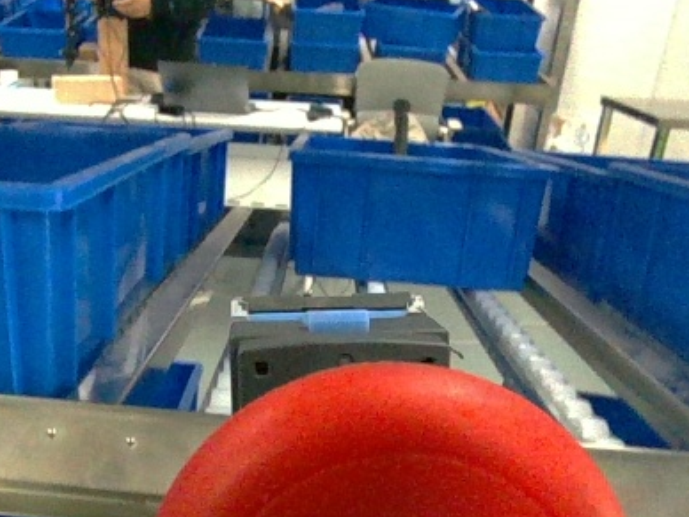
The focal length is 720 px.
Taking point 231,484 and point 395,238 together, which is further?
point 395,238

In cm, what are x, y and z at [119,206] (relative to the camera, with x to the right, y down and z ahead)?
(-19.6, -4.5, 61.2)

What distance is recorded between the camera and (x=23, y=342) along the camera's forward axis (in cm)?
48.2

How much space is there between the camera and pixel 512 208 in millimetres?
956

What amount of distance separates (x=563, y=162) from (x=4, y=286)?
0.855 meters

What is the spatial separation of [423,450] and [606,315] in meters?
0.840

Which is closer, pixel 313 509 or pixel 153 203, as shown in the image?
pixel 313 509

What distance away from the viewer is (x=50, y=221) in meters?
0.459

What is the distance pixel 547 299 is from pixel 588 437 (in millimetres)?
361

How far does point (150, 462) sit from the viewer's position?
0.494 metres

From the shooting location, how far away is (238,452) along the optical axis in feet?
0.224

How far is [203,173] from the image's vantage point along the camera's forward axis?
1.091 metres

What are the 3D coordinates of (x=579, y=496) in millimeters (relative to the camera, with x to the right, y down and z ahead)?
(22, 22, 67)

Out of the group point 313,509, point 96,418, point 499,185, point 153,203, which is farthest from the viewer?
point 499,185

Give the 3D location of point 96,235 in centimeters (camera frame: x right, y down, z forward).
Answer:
(-19.6, -1.8, 55.4)

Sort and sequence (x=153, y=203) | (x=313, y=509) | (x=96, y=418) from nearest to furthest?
(x=313, y=509)
(x=96, y=418)
(x=153, y=203)

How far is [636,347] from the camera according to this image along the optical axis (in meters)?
0.749

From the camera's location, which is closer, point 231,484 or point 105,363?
point 231,484

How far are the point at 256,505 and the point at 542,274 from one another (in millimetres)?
983

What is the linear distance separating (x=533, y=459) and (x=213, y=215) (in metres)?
1.173

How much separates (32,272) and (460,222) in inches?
24.29

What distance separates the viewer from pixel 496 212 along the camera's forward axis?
3.144ft

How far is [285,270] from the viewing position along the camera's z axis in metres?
1.020
